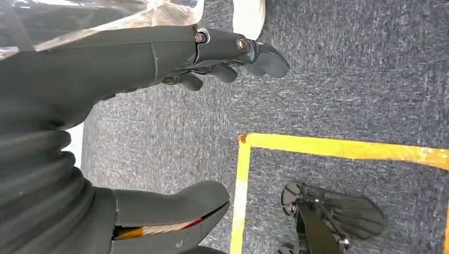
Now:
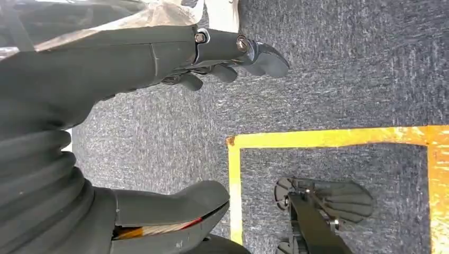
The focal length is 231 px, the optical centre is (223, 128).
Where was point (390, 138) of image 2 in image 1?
[412, 157]
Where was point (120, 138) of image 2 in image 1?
[131, 121]
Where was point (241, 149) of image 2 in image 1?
[252, 148]
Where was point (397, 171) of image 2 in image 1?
[415, 193]
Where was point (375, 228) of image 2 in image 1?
[382, 247]
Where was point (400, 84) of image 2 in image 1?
[431, 102]
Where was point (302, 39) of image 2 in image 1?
[330, 41]
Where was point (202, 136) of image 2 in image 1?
[214, 129]
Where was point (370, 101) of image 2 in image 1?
[396, 116]
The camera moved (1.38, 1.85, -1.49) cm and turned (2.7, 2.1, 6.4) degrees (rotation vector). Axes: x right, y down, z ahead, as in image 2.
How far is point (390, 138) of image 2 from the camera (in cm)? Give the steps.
Same point in image 1: (412, 157)
Lens distortion: small
With the camera's turn undone = (412, 157) rotated by (-2.7, -2.1, -6.4) degrees = (402, 147)
Parallax in x = 402 - 390 = 12 px
Pixels from centre = 402 - 223 = 179 px
Depth = (focal length * move right - pixels from centre * move ahead) / parallax = (231 * 1.38 - 179 * (-1.49)) / 12 = (318.78 - (-266.71)) / 12 = 585.49 / 12 = 48.8 cm
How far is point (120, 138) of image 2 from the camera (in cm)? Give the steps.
Same point in image 1: (131, 121)
Lens distortion: small
With the camera's turn undone = (131, 121) rotated by (-2.7, -2.1, -6.4) degrees = (121, 143)
Parallax in y = 143 - 138 = 5 px, too small to triangulate
Depth ~ 104.6 cm
